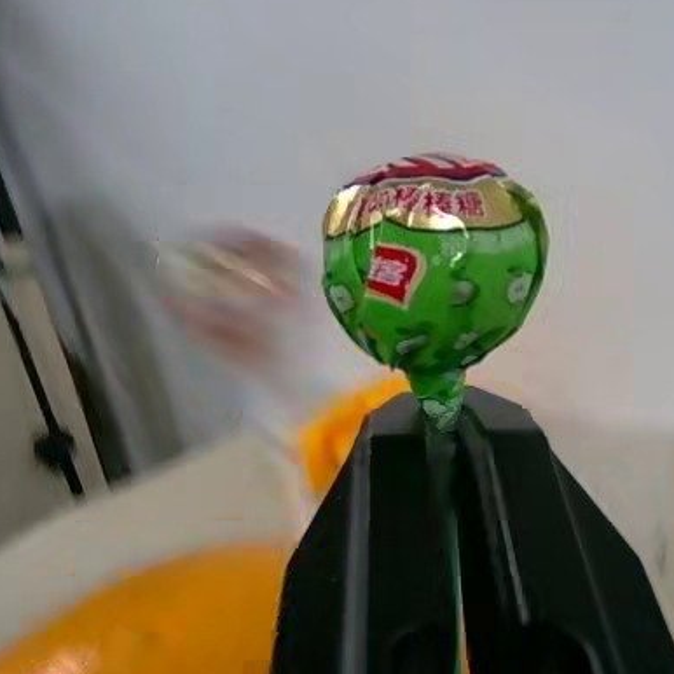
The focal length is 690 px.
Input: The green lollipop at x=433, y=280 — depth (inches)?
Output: 3.1
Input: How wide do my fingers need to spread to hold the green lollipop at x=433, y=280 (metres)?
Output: 0.029
